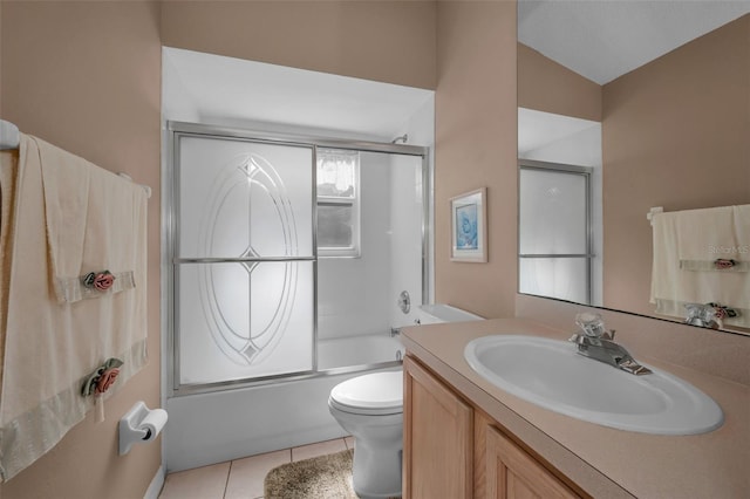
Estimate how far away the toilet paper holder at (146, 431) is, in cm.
130.2
